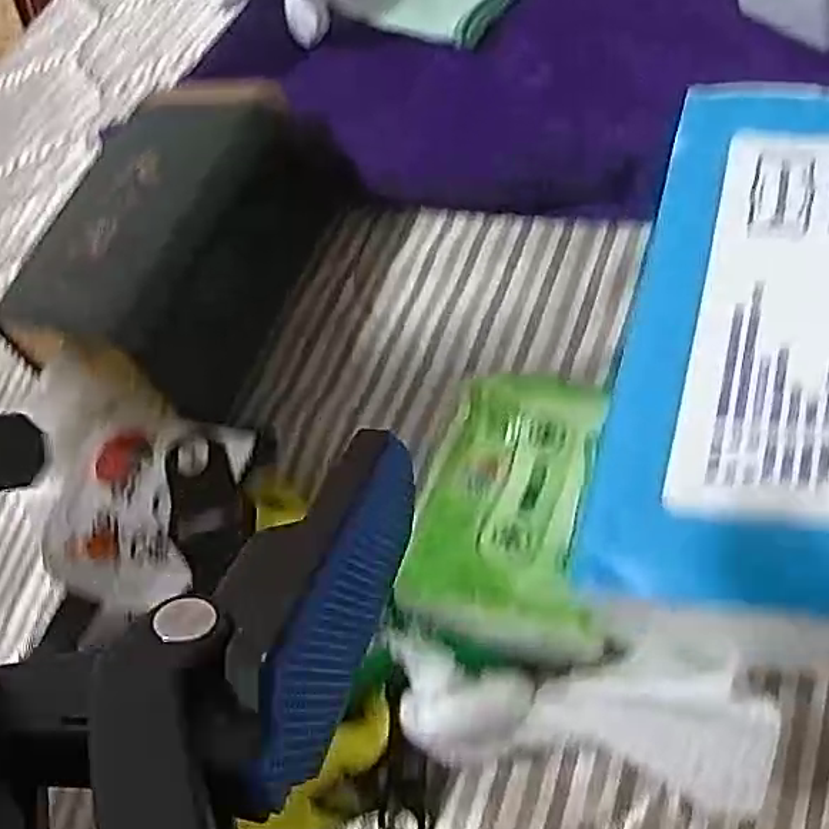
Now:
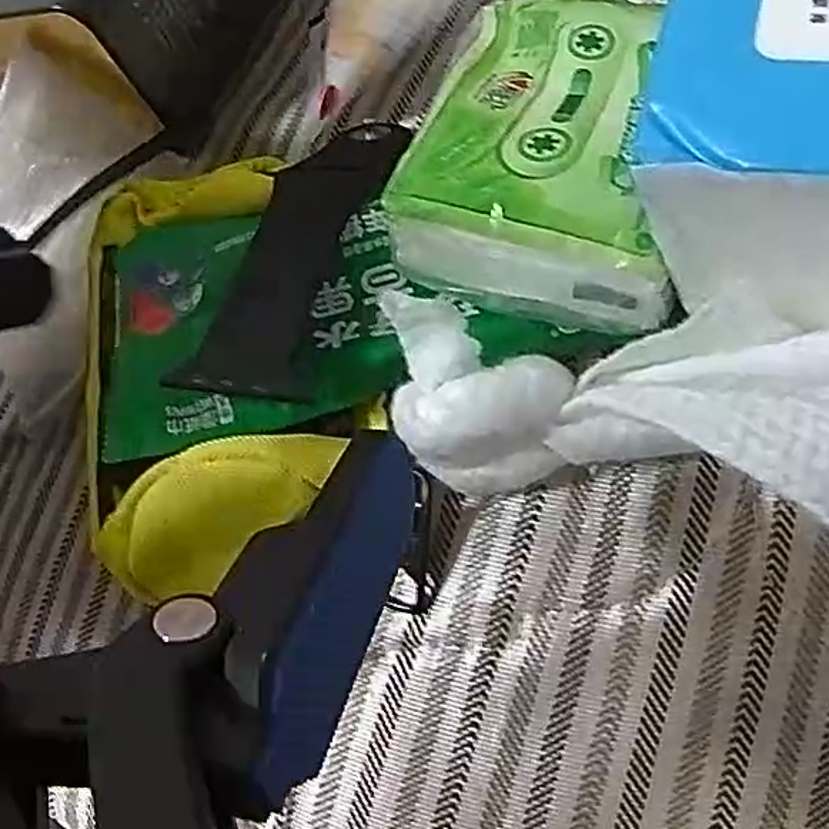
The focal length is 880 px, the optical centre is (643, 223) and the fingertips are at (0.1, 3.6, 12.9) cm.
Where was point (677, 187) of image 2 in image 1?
[604, 601]
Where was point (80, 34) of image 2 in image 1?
[112, 352]
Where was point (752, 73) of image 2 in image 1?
[659, 524]
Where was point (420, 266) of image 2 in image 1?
[417, 611]
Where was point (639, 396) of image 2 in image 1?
[581, 712]
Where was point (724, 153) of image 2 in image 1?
[637, 584]
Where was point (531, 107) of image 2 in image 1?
[501, 497]
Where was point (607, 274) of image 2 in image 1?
[557, 638]
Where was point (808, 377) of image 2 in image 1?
[703, 706]
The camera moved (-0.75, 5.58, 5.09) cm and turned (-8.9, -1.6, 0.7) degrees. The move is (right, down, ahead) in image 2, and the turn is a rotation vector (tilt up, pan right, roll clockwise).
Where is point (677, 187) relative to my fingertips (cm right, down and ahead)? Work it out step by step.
In image 1: (604, 601)
Lens distortion: too large to triangulate
Estimated depth ≈ 12.9 cm
Right of the camera = (x - centre x) * depth / focal length = (677 - 643) * 12.9 / 880 = 0.5 cm
Down from the camera = (y - centre y) * depth / focal length = (187 - 223) * 12.9 / 880 = -0.5 cm
From the fingertips = (right, down, depth) - fingertips = (0.5, -0.5, 12.9) - (0.1, 3.6, 12.9) = (0.4, -4.1, 0.0) cm
Is that point where the fingertips would close? no
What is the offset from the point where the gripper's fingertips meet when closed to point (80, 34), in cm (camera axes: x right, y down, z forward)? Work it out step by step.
In image 1: (112, 352)
Lens distortion: too large to triangulate
Estimated depth ≈ 18.9 cm
Right of the camera ≈ -14.5 cm
Down from the camera ≈ -4.9 cm
From the fingertips = (right, down, depth) - fingertips = (-14.5, -4.9, 18.9) - (0.1, 3.6, 12.9) = (-14.6, -8.5, 6.0) cm
Is that point where the fingertips would close? no
